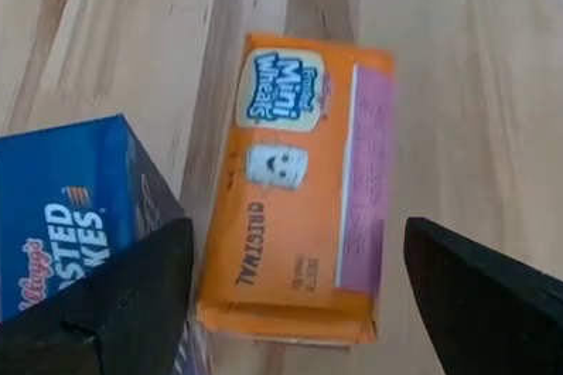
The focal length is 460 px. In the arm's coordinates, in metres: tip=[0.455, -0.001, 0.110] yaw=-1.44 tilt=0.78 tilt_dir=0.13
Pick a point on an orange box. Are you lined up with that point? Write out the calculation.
Orange box: pixel (294, 187)
Going straight down, the gripper lands at: (305, 235)
Error right in the image ≈ -0.003 m
Error up in the image ≈ 0.007 m
Image right, in the arm's axes = (cos(yaw), sin(yaw)) = (cos(-1.44), sin(-1.44)) = (0.130, -0.991)
Image up, in the arm's axes = (-sin(yaw), cos(yaw)) = (0.991, 0.130)
Move = error right × image right + error up × image up = -0.003 × (0.130, -0.991) + 0.007 × (0.991, 0.130) = (0.007, 0.004) m
Target = tip + move = (0.455, -0.001) + (0.007, 0.004) = (0.462, 0.003) m
Distance to move = √(0.007² + 0.004²) = 0.008 m
Lined up (within 0.02 m)? 0.008 < 0.02, so yes
